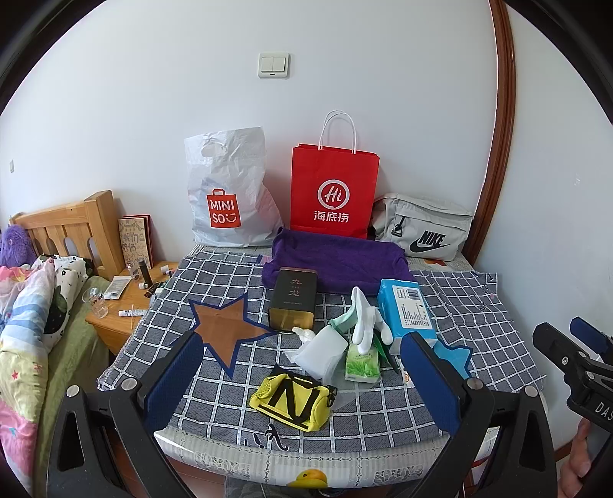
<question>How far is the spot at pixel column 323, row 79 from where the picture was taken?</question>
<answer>518mm</answer>
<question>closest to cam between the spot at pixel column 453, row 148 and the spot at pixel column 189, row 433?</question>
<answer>The spot at pixel column 189, row 433</answer>
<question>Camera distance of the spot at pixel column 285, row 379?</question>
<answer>319mm</answer>
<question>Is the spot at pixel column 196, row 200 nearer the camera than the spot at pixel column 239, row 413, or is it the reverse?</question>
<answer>The spot at pixel column 239, row 413</answer>
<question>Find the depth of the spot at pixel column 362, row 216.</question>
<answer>635mm</answer>
